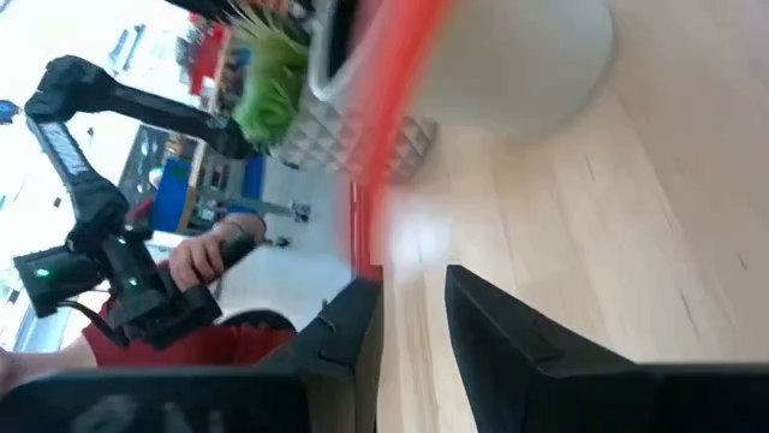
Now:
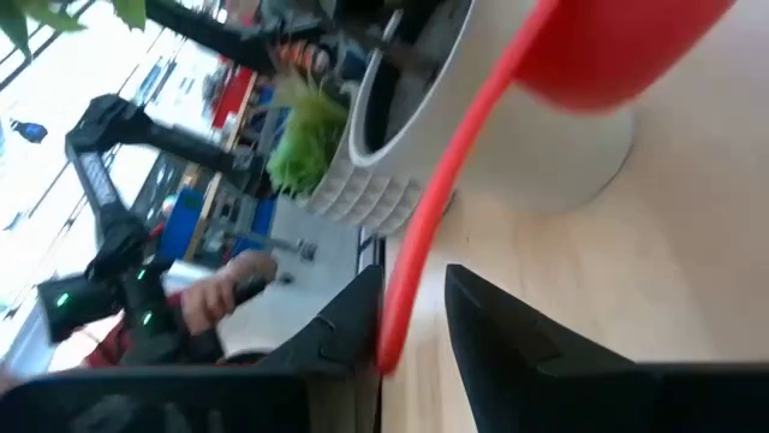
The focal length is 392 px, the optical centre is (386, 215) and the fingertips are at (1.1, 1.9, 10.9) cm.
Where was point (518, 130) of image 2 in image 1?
[487, 43]
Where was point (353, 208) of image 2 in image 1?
[331, 153]
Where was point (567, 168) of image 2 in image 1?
[546, 85]
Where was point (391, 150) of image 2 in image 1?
[352, 78]
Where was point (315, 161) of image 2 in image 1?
[283, 107]
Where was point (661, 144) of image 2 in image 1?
[644, 48]
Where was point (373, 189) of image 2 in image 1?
[348, 132]
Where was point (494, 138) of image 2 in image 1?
[461, 54]
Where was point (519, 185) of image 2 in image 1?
[494, 107]
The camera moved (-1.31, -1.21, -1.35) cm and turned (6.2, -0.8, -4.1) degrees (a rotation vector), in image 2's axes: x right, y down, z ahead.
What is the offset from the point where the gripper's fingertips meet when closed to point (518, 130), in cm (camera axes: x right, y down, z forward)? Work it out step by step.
Same point in image 1: (487, 43)
Lens distortion: small
With the camera's turn undone = (487, 43) rotated by (-6.2, 0.8, 4.1) degrees = (499, 98)
Shift in y = 98 - 130 = -32 px
Pixels from centre = 98 - 215 = -117 px
Depth = (focal length * move down - pixels from centre * move ahead) / shift = (392 * (-1.21) - (-117) * (-1.35)) / (-32) = (-474.32 - 157.95) / (-32) = -632.27 / (-32) = 19.8 cm
Right of the camera = (x - centre x) * depth / focal length = (518 - 386) * 19.8 / 392 = 6.7 cm
Down from the camera = (y - centre y) * depth / focal length = (130 - 215) * 19.8 / 392 = -4.3 cm
Offset = (right, down, depth) - fingertips = (6.7, -4.3, 19.8) - (1.1, 1.9, 10.9) = (5.6, -6.2, 8.9) cm
Between the fingers? no
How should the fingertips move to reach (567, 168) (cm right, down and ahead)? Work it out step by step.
Same point in image 1: (546, 85)
Lens distortion: small
With the camera's turn undone = (546, 85) rotated by (-6.2, 0.8, 4.1) degrees = (555, 142)
Shift in y = 142 - 168 = -26 px
Pixels from centre = 142 - 215 = -73 px
Depth = (focal length * move down - pixels from centre * move ahead) / shift = (392 * (-1.21) - (-73) * (-1.35)) / (-26) = (-474.32 - 98.55) / (-26) = -572.87 / (-26) = 22.0 cm
Right of the camera = (x - centre x) * depth / focal length = (567 - 386) * 22.0 / 392 = 10.2 cm
Down from the camera = (y - centre y) * depth / focal length = (168 - 215) * 22.0 / 392 = -2.6 cm
Offset = (right, down, depth) - fingertips = (10.2, -2.6, 22.0) - (1.1, 1.9, 10.9) = (9.1, -4.5, 11.1) cm
Between the fingers? no
